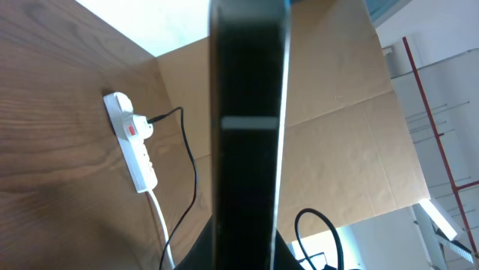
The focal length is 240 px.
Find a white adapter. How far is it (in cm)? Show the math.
Position in the image: (133, 130)
Edge pixels: (120, 92), (154, 186)
Apparent span = sqrt((154 - 120)^2 + (186 - 92)^2) = 100 px
Physical span ≈ 20.5 cm
Distance = focal length * physical span / apparent span = 240 * 20.5 / 100 = 49.2 cm
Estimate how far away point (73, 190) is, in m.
0.329
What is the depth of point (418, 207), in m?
3.132
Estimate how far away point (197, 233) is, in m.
0.729
